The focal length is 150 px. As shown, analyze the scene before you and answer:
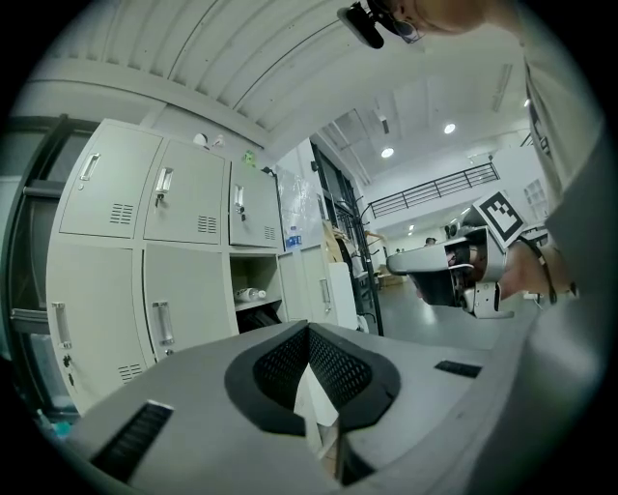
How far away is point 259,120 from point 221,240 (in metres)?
1.59

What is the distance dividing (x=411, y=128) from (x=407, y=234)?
383.0 cm

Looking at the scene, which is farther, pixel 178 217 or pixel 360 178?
pixel 360 178

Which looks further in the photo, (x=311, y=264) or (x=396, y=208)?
(x=396, y=208)

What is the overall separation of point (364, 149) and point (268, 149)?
4.32 metres

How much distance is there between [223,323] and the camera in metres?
0.42

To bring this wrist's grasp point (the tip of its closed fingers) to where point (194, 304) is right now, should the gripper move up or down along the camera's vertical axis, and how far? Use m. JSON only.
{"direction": "down", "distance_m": 0.111}

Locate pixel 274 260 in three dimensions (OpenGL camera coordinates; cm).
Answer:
(-19.3, -7.2, -78.3)

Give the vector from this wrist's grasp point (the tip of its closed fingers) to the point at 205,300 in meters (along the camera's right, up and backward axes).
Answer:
(-0.332, -0.110, -0.271)

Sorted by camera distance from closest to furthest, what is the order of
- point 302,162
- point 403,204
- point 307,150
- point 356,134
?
point 302,162 < point 307,150 < point 356,134 < point 403,204

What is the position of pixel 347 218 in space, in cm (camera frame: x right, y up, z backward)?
(100.4, 79.7, -381.8)

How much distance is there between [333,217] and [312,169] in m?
1.22

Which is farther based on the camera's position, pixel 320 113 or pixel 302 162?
pixel 302 162

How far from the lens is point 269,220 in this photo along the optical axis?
2.332 ft

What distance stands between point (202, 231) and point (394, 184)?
6.63 m

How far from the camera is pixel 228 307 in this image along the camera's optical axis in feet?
1.49

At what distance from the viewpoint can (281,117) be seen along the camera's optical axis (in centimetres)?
126.4

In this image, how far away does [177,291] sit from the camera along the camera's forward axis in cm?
29.9

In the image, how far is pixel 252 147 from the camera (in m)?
1.34

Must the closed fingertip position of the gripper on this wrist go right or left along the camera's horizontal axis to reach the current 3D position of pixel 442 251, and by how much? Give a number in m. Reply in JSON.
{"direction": "right", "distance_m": 0.135}

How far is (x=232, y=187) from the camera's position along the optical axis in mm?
552

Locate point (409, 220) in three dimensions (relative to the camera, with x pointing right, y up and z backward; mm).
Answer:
(3976, 1060, -5095)

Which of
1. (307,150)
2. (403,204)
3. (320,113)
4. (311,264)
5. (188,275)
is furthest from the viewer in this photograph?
(403,204)

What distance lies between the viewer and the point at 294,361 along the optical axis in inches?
3.23

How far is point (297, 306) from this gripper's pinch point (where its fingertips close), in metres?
0.58

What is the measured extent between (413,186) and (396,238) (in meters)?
2.20

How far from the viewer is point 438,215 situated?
14.613 feet
